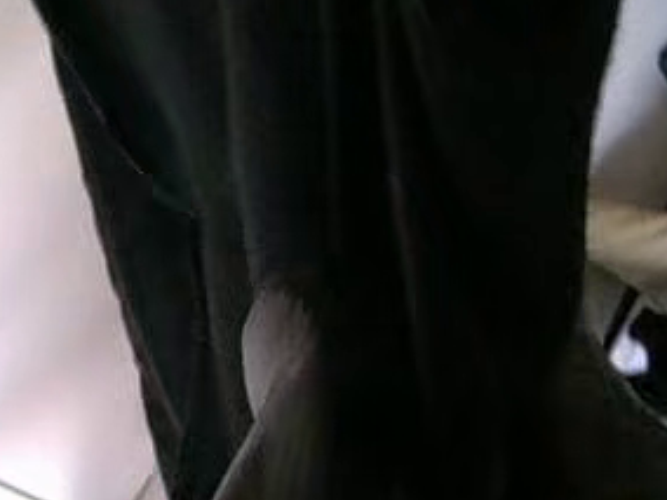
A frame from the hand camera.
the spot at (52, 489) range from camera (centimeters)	83.6
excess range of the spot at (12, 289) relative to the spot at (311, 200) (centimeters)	69.7
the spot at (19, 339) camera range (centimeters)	79.0
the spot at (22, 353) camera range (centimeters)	79.4
